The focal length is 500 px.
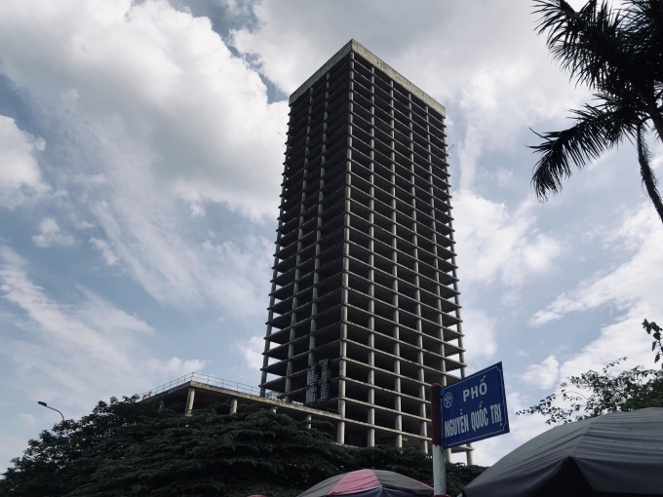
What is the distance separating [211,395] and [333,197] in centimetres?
3380

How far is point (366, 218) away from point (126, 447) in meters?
48.9

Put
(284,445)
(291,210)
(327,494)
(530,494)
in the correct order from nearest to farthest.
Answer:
(530,494) < (327,494) < (284,445) < (291,210)

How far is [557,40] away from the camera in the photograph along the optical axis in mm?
9758

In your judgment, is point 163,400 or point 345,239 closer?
point 163,400

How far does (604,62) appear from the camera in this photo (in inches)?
370

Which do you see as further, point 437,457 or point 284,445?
point 284,445

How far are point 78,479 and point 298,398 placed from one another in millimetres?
38055

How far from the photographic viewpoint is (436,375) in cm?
6819

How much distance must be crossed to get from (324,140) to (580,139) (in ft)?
230

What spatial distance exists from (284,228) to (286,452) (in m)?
60.0

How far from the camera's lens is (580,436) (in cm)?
446

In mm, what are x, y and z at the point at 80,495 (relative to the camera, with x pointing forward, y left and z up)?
(22984, 11490, -11312)

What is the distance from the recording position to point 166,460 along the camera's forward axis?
20.2 metres

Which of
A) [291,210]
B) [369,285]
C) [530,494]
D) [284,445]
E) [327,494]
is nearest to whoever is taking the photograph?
[530,494]

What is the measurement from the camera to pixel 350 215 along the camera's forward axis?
68875 millimetres

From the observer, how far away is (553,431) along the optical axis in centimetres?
529

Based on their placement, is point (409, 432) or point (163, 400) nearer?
point (163, 400)

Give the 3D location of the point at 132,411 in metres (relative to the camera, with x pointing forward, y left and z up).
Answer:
(38.41, 15.25, -12.49)

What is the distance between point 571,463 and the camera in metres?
4.15

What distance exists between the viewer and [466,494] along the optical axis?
4996 millimetres

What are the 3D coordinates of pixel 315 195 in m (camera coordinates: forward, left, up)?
(75.50, 2.42, 7.99)

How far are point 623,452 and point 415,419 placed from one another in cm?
6211
